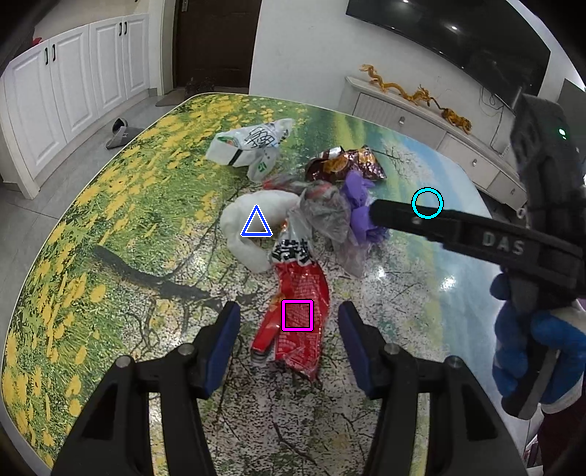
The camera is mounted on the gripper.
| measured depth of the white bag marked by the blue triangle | 149 millimetres |
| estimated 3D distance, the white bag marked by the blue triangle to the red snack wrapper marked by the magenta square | 67 millimetres |
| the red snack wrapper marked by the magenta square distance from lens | 126 millimetres |
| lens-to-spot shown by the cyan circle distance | 243 millimetres |
